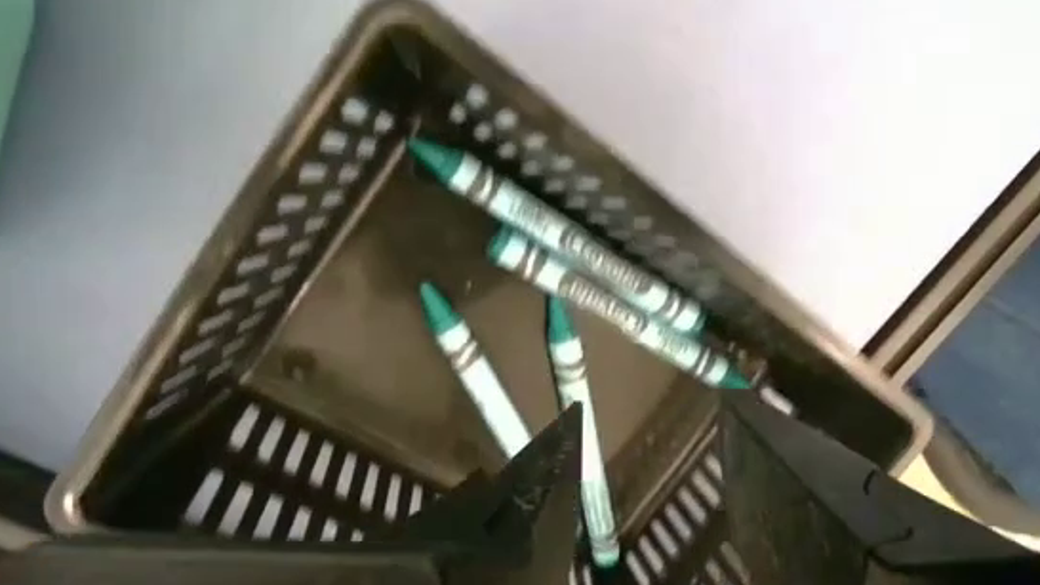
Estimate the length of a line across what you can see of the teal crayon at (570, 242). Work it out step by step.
Physical size ≈ 9.1 cm
Edges: (411, 141), (702, 325)
Apparent size = √((702 − 411)² + (325 − 141)²) = 344 px
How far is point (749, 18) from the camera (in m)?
0.16
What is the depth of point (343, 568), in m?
0.03
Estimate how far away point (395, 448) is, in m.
0.17
